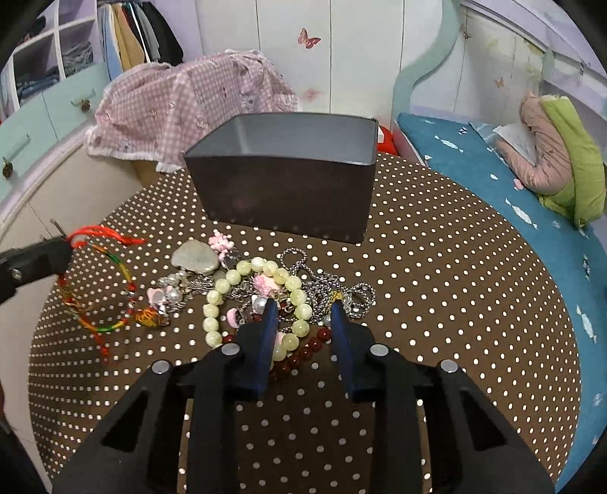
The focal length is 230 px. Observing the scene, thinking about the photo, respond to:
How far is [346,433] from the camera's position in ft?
0.303

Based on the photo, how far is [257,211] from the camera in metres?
0.178

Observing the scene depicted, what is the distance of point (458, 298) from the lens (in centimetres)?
13.7

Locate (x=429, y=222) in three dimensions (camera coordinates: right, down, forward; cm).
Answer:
(11.2, -2.2, 18.6)

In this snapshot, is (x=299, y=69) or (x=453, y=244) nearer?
(x=453, y=244)

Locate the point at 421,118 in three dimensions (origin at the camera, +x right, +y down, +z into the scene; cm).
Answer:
(69.7, -76.0, 110.0)

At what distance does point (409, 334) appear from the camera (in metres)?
0.126

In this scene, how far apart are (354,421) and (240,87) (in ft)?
3.551

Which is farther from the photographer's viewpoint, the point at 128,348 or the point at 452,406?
the point at 128,348

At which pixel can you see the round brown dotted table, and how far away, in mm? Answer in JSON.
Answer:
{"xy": [455, 285], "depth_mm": 144}

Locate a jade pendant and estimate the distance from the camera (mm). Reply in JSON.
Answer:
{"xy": [195, 257], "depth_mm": 166}

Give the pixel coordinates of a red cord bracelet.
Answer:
(99, 289)

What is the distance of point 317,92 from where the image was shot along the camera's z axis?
114.7 cm

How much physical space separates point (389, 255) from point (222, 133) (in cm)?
18.3

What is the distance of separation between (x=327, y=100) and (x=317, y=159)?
1.335 m

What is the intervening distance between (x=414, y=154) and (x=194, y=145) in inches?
39.63

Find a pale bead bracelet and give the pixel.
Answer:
(252, 301)

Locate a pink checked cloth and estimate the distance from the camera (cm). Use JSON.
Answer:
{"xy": [190, 103], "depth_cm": 55.0}

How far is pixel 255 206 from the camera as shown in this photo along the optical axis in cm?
17.5

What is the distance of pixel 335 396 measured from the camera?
0.351 ft

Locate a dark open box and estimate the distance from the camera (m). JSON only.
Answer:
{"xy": [288, 179], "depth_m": 0.146}

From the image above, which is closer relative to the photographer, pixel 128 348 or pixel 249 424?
pixel 249 424

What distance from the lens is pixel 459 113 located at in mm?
1051
